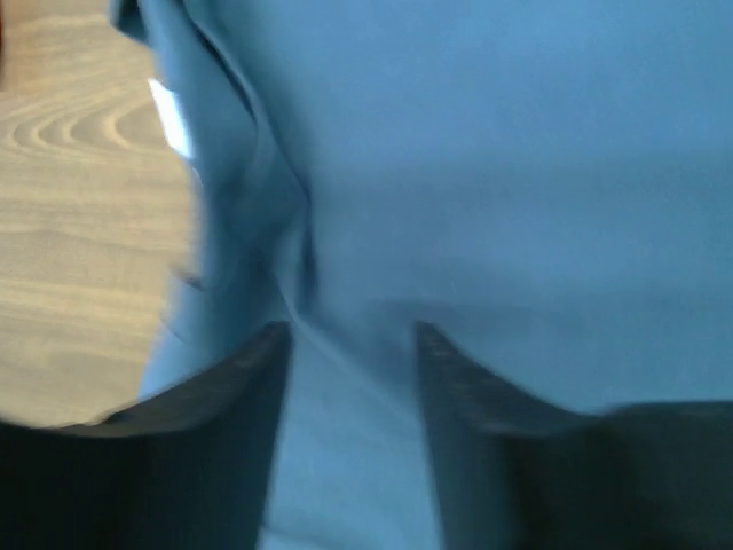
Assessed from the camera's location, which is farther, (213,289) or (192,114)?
(213,289)

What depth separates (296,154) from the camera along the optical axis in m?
0.20

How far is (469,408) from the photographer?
3.04 inches

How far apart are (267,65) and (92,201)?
5.49 inches

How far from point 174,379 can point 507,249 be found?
19.3cm

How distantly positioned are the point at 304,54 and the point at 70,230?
18.5cm

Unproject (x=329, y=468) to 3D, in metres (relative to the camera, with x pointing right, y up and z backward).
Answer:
(-0.020, -0.092, -0.221)

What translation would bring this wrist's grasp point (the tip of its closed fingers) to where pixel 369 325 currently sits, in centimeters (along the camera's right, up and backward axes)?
(0.6, -0.4, -5.2)

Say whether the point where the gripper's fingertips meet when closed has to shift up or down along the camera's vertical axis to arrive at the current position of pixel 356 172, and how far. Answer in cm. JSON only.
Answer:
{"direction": "up", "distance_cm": 6.3}

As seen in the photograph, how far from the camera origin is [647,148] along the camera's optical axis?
0.15 m

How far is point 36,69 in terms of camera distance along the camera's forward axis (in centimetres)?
26.0

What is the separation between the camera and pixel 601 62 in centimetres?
15.2

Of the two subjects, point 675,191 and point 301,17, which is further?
point 301,17

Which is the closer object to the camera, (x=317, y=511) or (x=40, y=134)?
(x=317, y=511)

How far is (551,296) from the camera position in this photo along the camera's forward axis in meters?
0.17

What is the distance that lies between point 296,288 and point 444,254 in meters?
0.07

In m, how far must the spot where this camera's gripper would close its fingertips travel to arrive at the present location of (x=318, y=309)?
0.06

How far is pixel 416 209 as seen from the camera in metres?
0.18

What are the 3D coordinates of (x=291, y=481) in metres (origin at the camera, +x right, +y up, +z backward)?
(-0.041, -0.104, -0.231)

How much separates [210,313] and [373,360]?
0.304 feet

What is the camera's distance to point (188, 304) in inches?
9.51

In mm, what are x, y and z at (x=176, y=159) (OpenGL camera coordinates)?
(-100, 63, -231)

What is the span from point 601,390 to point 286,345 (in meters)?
0.12

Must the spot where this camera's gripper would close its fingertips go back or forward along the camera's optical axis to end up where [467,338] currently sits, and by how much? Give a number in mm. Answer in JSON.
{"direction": "forward", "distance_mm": 37}

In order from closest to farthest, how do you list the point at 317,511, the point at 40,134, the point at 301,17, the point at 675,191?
the point at 675,191 < the point at 301,17 < the point at 317,511 < the point at 40,134

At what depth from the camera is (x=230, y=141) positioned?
208 mm

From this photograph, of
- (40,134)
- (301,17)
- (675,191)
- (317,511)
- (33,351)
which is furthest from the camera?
(33,351)
